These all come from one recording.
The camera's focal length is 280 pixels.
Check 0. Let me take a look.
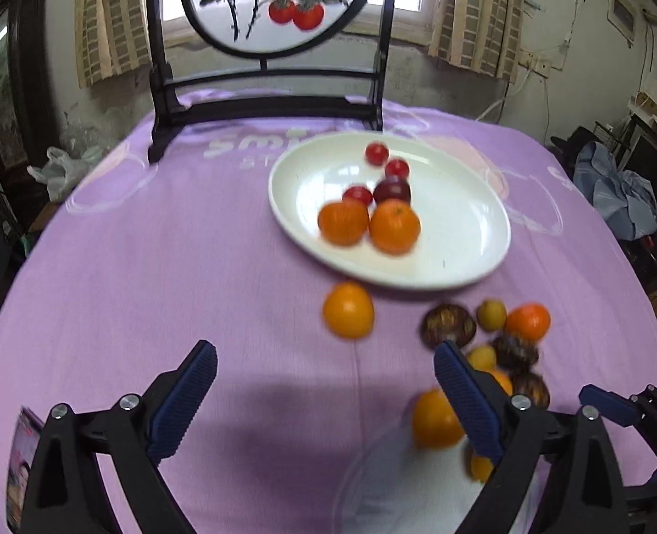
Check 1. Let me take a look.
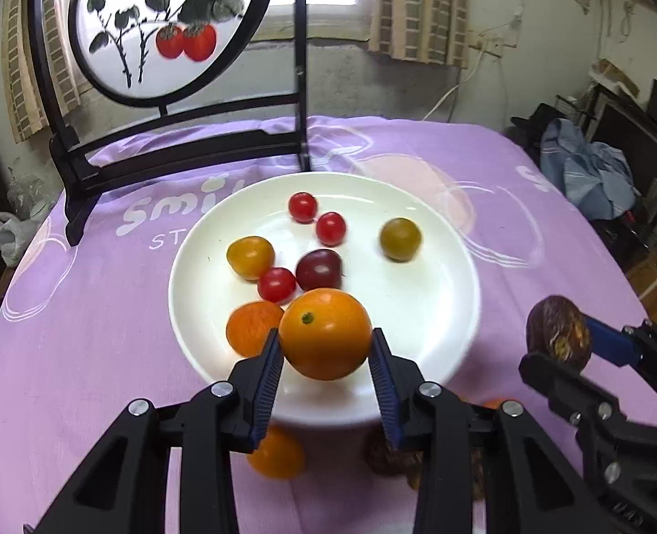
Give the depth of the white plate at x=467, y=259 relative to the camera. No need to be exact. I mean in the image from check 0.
25 cm or so.
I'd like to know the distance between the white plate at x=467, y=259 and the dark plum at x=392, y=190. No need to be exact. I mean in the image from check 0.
Roughly 10 cm.
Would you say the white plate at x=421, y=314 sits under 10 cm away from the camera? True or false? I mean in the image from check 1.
False.
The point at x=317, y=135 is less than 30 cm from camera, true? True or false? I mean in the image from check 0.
False.
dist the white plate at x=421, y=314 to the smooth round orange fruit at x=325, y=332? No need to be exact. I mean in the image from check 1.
Just about 14 cm.
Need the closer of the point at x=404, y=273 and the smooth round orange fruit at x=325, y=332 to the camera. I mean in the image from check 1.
Going with the smooth round orange fruit at x=325, y=332.
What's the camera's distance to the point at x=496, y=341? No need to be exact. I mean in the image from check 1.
Approximately 21 cm.
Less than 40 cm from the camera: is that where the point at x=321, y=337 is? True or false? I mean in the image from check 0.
True.
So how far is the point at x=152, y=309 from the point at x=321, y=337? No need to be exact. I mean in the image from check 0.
About 14 cm.
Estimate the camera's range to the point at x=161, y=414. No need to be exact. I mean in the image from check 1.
It's 7 cm away.
